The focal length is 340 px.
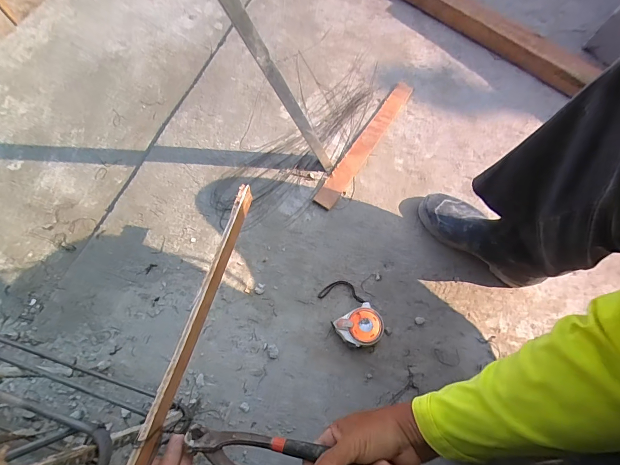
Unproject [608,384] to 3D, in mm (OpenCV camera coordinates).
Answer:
(226, 115, 259)

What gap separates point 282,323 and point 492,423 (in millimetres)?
365

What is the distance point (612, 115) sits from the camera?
0.340 metres

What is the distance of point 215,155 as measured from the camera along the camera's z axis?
725 millimetres

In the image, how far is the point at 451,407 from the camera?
0.331 metres

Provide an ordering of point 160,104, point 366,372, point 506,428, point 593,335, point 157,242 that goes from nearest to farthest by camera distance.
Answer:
point 593,335
point 506,428
point 366,372
point 157,242
point 160,104

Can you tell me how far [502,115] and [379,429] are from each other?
0.763m

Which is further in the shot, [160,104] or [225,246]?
[160,104]

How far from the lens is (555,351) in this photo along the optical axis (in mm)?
286

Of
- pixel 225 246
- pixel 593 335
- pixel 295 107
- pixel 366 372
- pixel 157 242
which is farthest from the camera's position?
pixel 157 242

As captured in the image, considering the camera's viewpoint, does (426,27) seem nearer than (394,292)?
No

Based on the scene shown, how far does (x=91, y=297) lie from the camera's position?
1.947 feet

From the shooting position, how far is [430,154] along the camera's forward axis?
752mm

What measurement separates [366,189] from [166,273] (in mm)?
423

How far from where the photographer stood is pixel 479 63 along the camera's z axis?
84.9 cm

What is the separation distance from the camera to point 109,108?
2.579ft

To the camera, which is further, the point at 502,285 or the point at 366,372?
the point at 502,285

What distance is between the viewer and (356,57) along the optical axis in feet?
2.802

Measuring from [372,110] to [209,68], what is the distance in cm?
40.1

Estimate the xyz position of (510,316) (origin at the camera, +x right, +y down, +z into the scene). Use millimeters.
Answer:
(368, 154, 628)

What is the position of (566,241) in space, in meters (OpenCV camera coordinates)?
(0.337, 0.012, 0.449)

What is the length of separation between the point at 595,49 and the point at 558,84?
0.154 m

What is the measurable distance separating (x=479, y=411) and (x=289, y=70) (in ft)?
2.539
